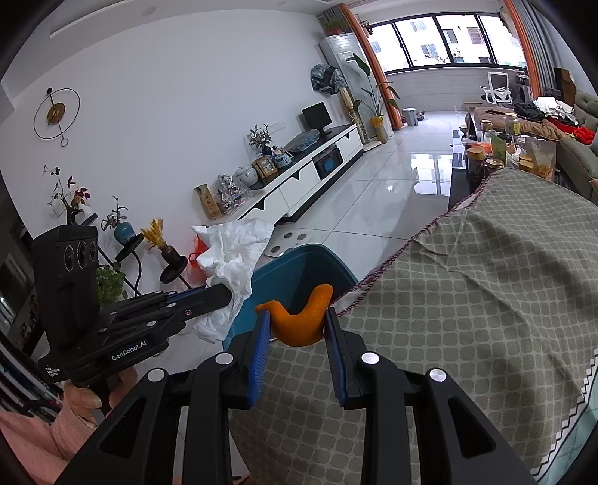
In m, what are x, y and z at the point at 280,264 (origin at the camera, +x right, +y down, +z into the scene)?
(-0.025, 0.012, 0.387)

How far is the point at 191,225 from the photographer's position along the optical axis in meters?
1.547

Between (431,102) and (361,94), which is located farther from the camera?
(431,102)

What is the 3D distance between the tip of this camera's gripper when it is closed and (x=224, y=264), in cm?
8.0

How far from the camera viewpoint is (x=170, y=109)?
49.51 inches

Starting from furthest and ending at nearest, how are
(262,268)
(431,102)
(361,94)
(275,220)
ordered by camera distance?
(431,102) → (361,94) → (275,220) → (262,268)

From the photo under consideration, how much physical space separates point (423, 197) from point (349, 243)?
68.4 centimetres

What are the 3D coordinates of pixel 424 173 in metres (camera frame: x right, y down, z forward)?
(1.105, -0.714, 1.648)

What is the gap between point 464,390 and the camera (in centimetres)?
9.1

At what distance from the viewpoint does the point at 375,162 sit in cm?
217.1

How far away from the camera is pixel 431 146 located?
2001 millimetres

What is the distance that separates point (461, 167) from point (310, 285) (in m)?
1.039

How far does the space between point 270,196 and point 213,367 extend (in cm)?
165.0

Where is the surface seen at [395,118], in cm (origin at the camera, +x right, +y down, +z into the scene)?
(147.1, -203.3, 268.2)

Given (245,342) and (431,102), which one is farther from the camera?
(431,102)

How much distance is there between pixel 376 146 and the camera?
251.5 cm

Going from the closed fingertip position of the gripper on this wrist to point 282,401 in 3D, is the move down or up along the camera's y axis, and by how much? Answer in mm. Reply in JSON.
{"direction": "down", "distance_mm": 64}

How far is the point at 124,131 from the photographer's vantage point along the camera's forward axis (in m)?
1.060

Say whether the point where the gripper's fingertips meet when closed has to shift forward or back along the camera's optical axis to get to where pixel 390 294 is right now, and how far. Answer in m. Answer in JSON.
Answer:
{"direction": "forward", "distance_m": 0.035}

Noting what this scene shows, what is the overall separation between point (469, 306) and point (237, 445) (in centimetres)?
20.1

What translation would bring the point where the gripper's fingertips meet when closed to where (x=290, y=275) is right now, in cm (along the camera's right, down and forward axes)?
(-1.0, -0.5, 26.6)

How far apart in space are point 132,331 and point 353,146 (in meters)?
2.659

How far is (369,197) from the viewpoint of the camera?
5.579ft

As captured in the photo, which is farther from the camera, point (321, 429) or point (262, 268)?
point (262, 268)

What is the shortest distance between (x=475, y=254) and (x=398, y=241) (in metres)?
1.164

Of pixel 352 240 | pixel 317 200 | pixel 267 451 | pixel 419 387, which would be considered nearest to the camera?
pixel 419 387

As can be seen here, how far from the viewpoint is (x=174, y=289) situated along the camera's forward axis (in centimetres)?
146.4
